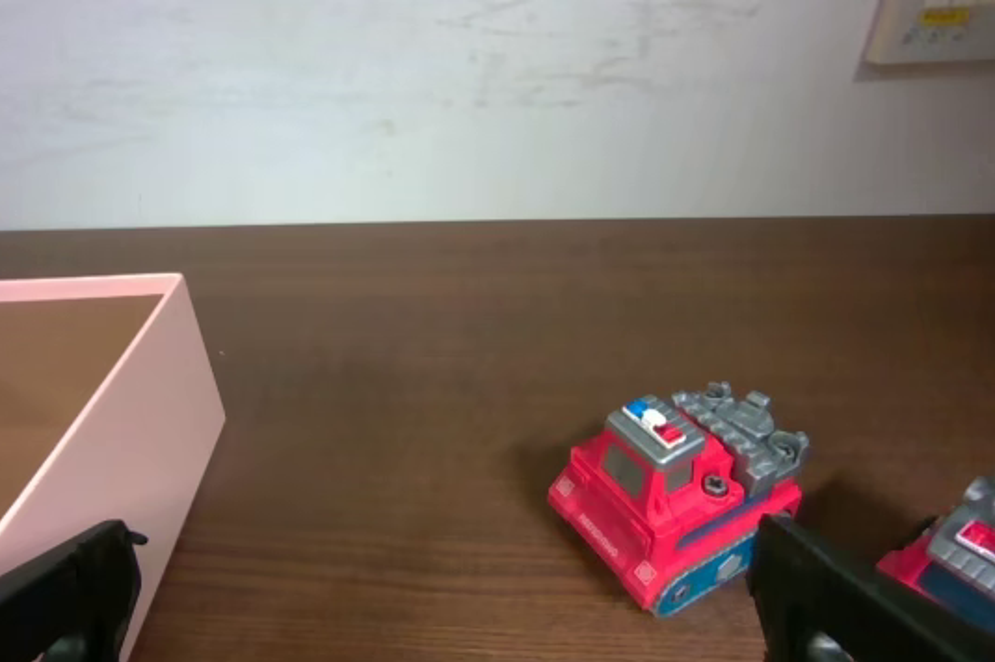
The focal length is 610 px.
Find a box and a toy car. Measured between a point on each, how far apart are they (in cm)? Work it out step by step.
Box: at (30, 410), depth ≈ 36.8 cm
Toy car: at (666, 489), depth ≈ 23.6 cm
Difference in the image plane ≈ 33.8 cm
Depth difference = 36.8 - 23.6 = 13.2 cm
Total distance = sqrt(difference in the image plane^2 + depth difference^2) = sqrt(33.8^2 + 13.2^2) = 36.3 cm
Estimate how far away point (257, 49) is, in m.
0.544
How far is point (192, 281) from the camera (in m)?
0.532
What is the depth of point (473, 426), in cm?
36.1
